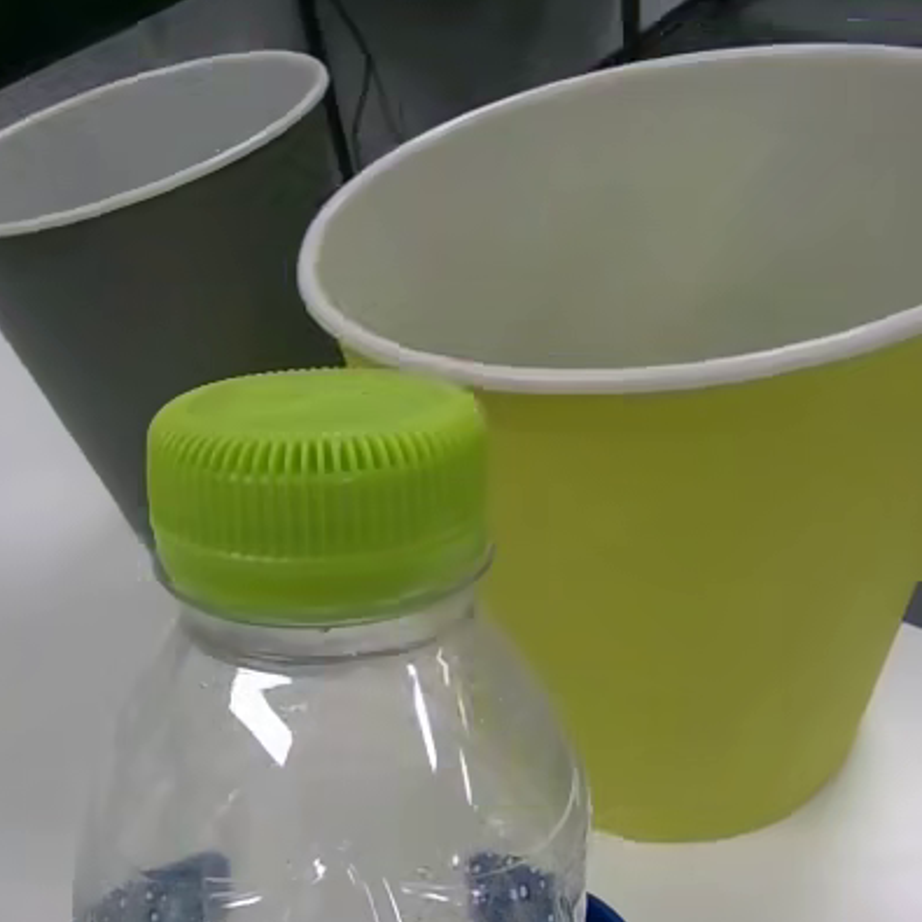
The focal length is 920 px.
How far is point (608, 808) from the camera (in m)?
0.359
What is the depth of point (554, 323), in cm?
37.9
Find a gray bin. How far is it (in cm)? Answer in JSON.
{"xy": [127, 250], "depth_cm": 38.2}
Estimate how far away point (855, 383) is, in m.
0.192
